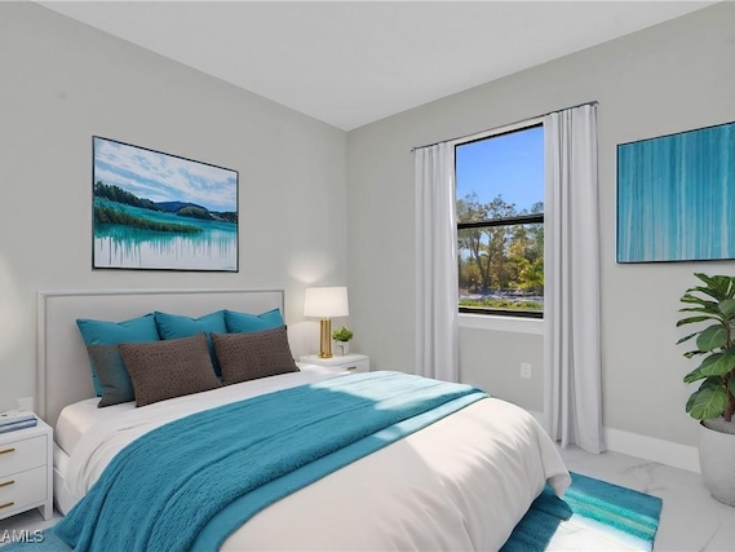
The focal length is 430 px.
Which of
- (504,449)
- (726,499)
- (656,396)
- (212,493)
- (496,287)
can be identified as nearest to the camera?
(212,493)

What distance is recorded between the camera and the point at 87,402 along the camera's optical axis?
97.3 inches

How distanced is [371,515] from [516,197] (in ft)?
9.60

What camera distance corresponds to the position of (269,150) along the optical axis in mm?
3832

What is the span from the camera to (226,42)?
9.52 feet

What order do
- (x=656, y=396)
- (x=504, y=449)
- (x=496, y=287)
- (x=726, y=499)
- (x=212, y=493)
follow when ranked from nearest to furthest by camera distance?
(x=212, y=493) < (x=504, y=449) < (x=726, y=499) < (x=656, y=396) < (x=496, y=287)

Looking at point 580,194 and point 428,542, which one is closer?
point 428,542

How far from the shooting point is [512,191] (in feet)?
11.7

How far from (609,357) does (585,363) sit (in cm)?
16

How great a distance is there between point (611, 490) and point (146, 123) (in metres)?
3.73

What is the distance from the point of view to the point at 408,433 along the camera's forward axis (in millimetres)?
1751

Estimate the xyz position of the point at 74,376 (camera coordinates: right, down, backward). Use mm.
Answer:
(-1747, 601, -2563)

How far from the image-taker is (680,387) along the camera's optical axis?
8.79 feet

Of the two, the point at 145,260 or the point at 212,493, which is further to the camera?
the point at 145,260

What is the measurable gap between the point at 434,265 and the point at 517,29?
1858mm

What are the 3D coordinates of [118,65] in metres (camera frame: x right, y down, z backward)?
(-1.65, -1.40, -2.85)

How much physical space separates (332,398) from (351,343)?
7.81ft

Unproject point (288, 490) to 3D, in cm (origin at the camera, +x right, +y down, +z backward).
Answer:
(-24, 65, -130)

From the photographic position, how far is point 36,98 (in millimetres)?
2513

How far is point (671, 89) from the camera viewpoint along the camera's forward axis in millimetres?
2687

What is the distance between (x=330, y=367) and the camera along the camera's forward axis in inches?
148

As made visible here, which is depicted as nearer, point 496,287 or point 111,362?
point 111,362

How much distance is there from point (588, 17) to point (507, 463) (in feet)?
8.72
